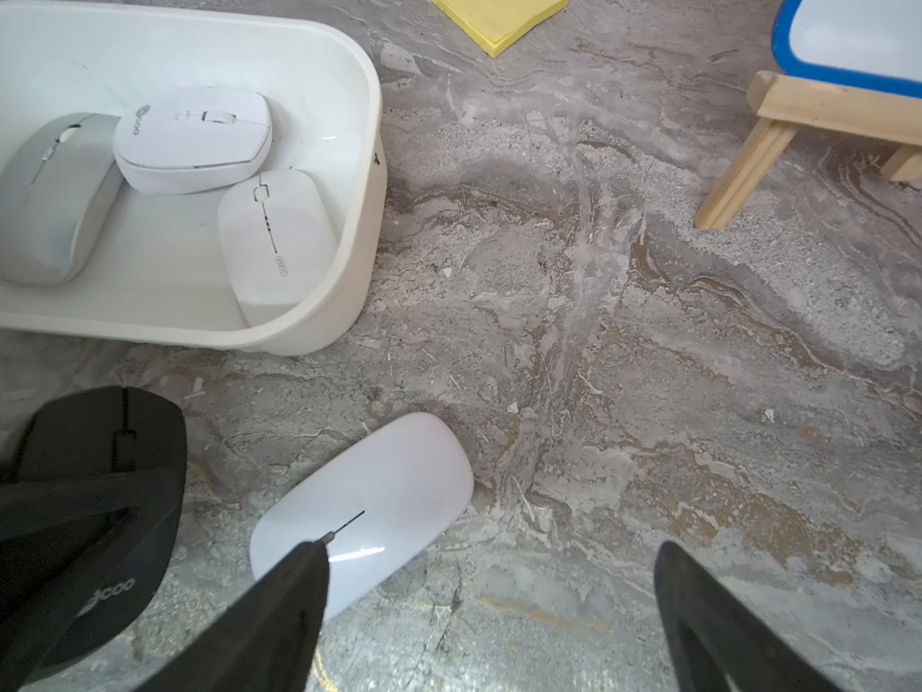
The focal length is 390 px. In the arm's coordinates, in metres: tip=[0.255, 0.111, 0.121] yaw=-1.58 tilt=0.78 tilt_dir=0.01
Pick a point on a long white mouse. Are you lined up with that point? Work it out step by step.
Long white mouse: at (392, 491)
Spot straight below the gripper: (497, 515)
Offset right in the image ≈ -0.051 m
Offset up in the image ≈ 0.012 m
Image right, in the arm's axes = (cos(yaw), sin(yaw)) = (cos(-1.58), sin(-1.58)) = (-0.009, -1.000)
Image up, in the arm's axes = (-sin(yaw), cos(yaw)) = (1.000, -0.009)
Move = offset right * image right + offset up * image up = -0.051 * (-0.009, -1.000) + 0.012 * (1.000, -0.009) = (0.012, 0.051) m
New position = tip + move = (0.255, 0.111) + (0.012, 0.051) = (0.267, 0.162) m
Length of the move = sqrt(0.012^2 + 0.051^2) = 0.052 m
Lined up (within 0.02 m)? 0.052 >= 0.02, so no
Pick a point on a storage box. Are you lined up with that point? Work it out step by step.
Storage box: at (49, 59)
Spot straight below the gripper: (497, 515)
Offset right in the image ≈ -0.263 m
Offset up in the image ≈ 0.235 m
Image right, in the arm's axes = (cos(yaw), sin(yaw)) = (cos(-1.58), sin(-1.58)) = (-0.009, -1.000)
Image up, in the arm's axes = (-sin(yaw), cos(yaw)) = (1.000, -0.009)
Move = offset right * image right + offset up * image up = -0.263 * (-0.009, -1.000) + 0.235 * (1.000, -0.009) = (0.237, 0.261) m
New position = tip + move = (0.255, 0.111) + (0.237, 0.261) = (0.492, 0.372) m
Length of the move = sqrt(0.237^2 + 0.261^2) = 0.353 m
Lined up (within 0.02 m)? 0.353 >= 0.02, so no
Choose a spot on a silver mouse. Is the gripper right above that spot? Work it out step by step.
Silver mouse: at (61, 179)
Spot straight below the gripper: (497, 515)
Offset right in the image ≈ -0.263 m
Offset up in the image ≈ 0.176 m
Image right, in the arm's axes = (cos(yaw), sin(yaw)) = (cos(-1.58), sin(-1.58)) = (-0.009, -1.000)
Image up, in the arm's axes = (-sin(yaw), cos(yaw)) = (1.000, -0.009)
Move = offset right * image right + offset up * image up = -0.263 * (-0.009, -1.000) + 0.176 * (1.000, -0.009) = (0.178, 0.261) m
New position = tip + move = (0.255, 0.111) + (0.178, 0.261) = (0.433, 0.372) m
Length of the move = sqrt(0.178^2 + 0.261^2) = 0.316 m
Lined up (within 0.02 m)? 0.316 >= 0.02, so no
